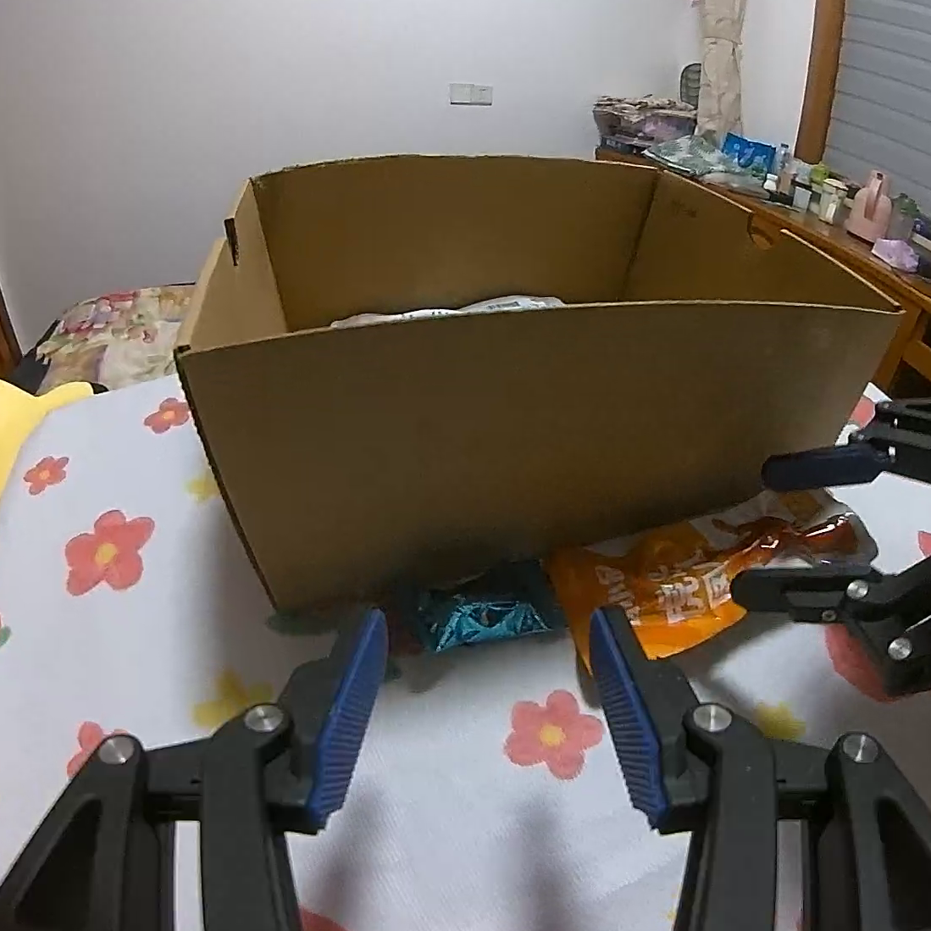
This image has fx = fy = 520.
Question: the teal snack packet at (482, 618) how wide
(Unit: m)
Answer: 0.024 metres

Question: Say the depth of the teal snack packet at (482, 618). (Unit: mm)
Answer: 177 millimetres

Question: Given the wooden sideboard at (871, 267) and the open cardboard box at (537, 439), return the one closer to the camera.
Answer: the open cardboard box

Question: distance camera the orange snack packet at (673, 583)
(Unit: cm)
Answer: 18.9 centimetres

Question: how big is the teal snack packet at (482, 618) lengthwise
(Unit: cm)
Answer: 5.9 centimetres

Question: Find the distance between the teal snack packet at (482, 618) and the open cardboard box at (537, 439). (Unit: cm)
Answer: 6.7 centimetres

